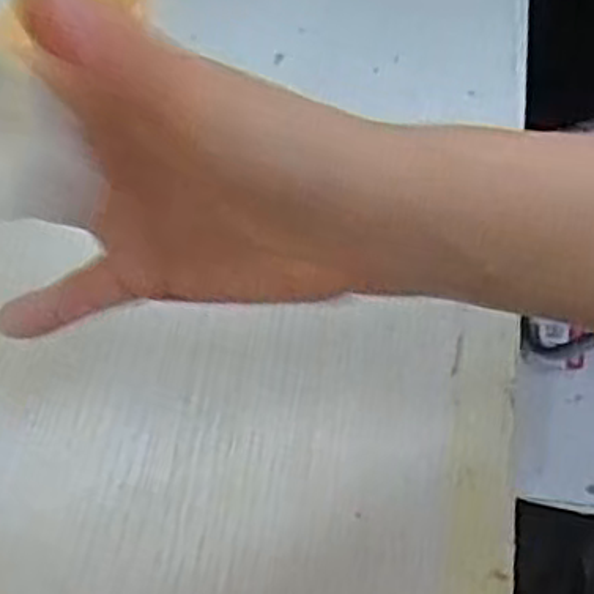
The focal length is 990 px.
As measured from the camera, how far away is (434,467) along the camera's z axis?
0.39 meters

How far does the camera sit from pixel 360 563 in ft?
1.23

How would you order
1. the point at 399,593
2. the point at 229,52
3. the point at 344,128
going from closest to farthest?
the point at 344,128 < the point at 399,593 < the point at 229,52

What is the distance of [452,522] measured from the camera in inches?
14.98

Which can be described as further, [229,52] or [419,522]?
[229,52]

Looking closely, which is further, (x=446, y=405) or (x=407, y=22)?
(x=407, y=22)

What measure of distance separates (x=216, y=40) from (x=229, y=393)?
0.20 metres

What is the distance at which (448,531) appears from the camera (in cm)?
37.9

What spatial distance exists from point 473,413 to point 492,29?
21.1cm

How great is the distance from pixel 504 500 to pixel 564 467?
796mm

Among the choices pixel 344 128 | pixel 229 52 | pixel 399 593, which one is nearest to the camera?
pixel 344 128

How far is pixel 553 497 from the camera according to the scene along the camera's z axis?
1.14 metres

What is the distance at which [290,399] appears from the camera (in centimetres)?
40.7

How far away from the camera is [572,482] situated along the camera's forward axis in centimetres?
113.6

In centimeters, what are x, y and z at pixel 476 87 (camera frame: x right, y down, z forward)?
(8.9, -10.4, 48.9)

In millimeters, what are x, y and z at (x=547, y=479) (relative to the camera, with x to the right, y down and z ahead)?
(284, 207, 1138)

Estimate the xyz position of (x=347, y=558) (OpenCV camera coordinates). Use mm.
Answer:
(19, 99, 378)

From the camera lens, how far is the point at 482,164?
0.28 meters

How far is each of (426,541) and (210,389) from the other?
0.342 ft

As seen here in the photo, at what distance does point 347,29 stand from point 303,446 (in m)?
0.23

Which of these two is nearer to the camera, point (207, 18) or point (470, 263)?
point (470, 263)

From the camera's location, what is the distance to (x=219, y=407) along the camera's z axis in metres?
0.41
